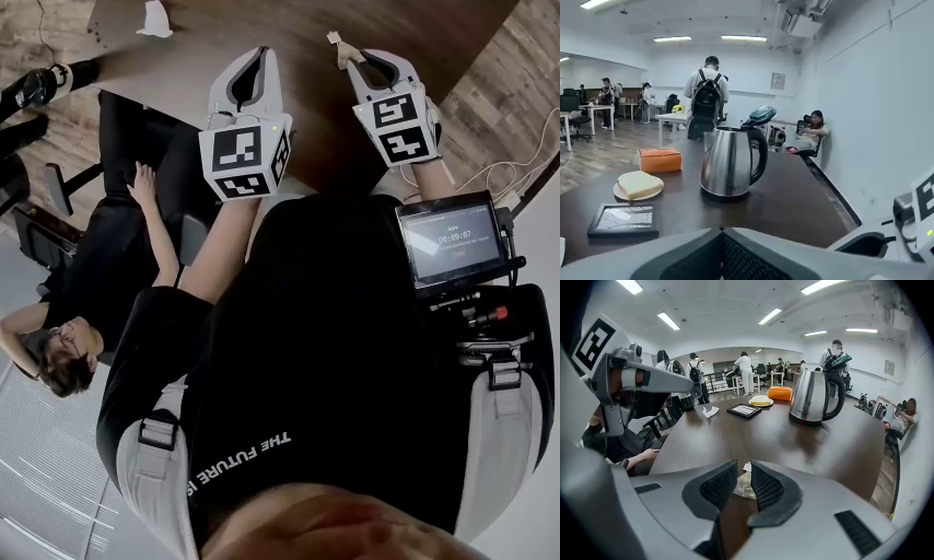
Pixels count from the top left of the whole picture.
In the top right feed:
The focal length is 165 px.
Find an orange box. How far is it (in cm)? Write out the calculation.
Pixel: (659, 159)
Edges: (640, 160), (680, 160)
Size in pixels = 680 - 640 = 40 px
Real size ~ 15.1 cm
Depth = focal length * real size / size in pixels = 165 * 15.1 / 40 = 62.3 cm
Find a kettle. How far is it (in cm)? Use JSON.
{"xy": [730, 161], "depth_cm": 46.7}
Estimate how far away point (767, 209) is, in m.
0.449
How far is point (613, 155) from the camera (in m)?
2.404
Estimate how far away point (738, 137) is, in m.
0.468
